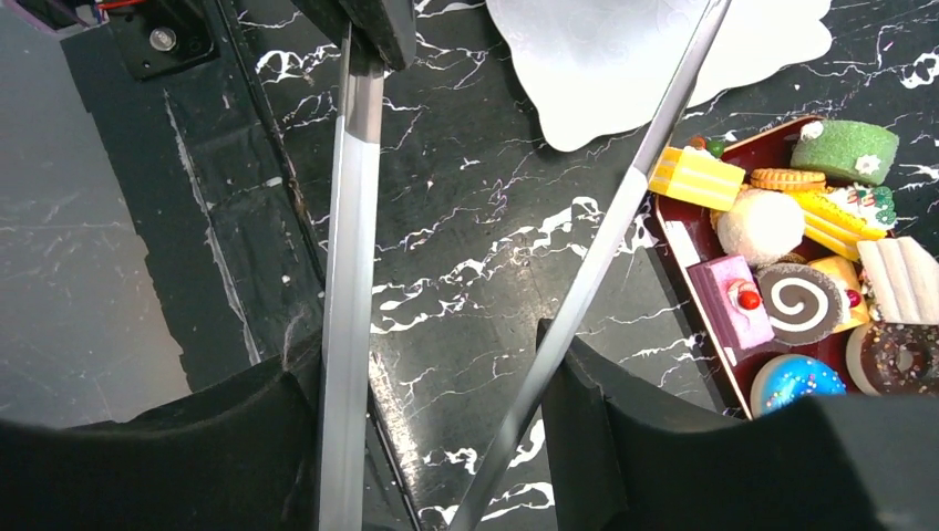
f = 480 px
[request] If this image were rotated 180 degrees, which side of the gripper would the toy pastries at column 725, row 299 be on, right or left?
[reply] Left.
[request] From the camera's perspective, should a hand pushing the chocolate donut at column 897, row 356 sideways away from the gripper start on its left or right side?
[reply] Left.
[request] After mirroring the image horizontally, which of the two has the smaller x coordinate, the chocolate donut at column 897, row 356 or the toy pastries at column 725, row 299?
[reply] The chocolate donut.
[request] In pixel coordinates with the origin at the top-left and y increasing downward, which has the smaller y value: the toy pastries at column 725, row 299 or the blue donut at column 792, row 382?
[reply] The toy pastries.
